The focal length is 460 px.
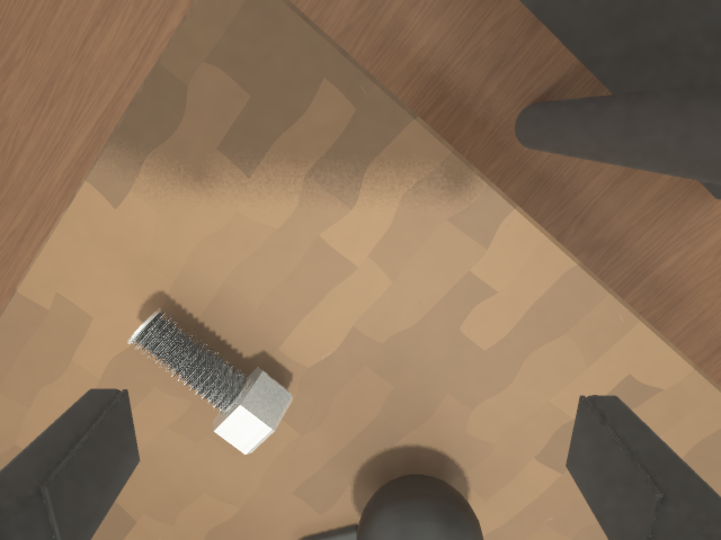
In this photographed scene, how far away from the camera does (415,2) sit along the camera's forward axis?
850mm

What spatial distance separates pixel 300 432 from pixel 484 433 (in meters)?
0.092

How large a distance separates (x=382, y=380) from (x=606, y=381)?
10.6cm

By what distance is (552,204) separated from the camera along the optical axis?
3.147 feet

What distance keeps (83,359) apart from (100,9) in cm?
91.0

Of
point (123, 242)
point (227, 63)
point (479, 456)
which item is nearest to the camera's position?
point (227, 63)

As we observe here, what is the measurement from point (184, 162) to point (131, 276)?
0.058 m

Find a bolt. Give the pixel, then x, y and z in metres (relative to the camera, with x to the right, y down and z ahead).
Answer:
(217,383), at (-0.061, 0.049, 0.198)

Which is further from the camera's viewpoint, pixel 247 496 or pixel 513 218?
pixel 247 496

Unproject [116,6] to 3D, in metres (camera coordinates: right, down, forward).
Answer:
(-0.458, -0.496, 0.864)

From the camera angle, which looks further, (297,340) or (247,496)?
(247,496)

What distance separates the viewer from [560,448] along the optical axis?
230 mm

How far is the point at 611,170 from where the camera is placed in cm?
93.5

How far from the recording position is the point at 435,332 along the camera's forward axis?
0.694ft

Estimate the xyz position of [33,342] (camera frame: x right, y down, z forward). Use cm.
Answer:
(-15.5, 3.4, 21.8)

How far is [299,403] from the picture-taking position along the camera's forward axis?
0.739ft

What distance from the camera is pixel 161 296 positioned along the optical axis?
0.209 metres

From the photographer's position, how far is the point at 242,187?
0.633 feet
